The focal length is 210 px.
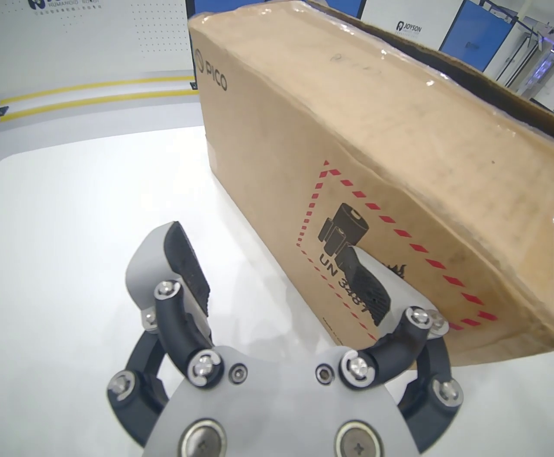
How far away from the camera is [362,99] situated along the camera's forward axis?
104 millimetres

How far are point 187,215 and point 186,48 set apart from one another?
1.972 meters

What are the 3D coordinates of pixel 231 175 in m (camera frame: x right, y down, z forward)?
(-0.055, -0.060, 0.229)

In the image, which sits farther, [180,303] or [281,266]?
[281,266]

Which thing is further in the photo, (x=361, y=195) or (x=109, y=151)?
(x=109, y=151)

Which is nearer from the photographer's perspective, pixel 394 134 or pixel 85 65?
pixel 394 134

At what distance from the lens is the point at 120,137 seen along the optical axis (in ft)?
1.017

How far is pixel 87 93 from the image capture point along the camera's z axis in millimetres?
1415

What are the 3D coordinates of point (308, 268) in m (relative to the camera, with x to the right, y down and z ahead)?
(0.023, 0.033, 0.173)

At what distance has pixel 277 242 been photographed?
0.204m

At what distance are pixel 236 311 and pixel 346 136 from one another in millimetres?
175

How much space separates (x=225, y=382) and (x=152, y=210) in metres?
0.245

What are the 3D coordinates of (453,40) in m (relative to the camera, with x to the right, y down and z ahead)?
(2.193, -2.403, 2.319)

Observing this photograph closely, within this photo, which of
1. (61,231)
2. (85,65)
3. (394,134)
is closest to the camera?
(394,134)

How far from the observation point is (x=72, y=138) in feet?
3.891

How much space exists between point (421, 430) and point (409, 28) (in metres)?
3.248

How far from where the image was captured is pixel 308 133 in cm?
10.7

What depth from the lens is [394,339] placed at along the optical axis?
0.226 ft

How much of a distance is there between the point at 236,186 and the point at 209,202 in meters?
0.054

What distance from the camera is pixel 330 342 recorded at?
0.629ft

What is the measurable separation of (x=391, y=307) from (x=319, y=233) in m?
0.066

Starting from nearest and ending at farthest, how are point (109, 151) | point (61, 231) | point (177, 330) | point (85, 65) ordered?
point (177, 330) < point (61, 231) < point (109, 151) < point (85, 65)

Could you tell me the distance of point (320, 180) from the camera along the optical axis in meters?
0.114
